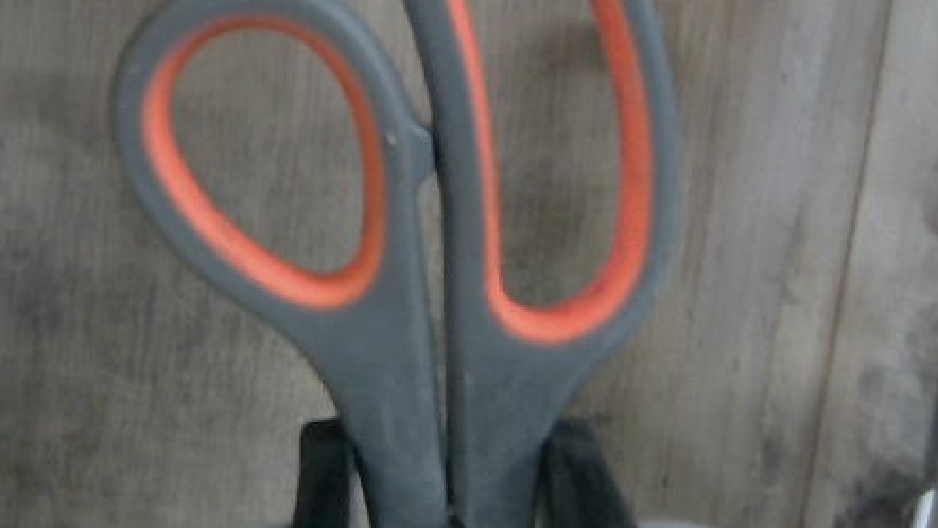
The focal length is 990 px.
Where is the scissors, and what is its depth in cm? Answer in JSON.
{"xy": [446, 497], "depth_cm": 14.7}
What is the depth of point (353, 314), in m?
0.140
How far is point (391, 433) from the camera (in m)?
0.143
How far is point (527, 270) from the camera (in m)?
0.192
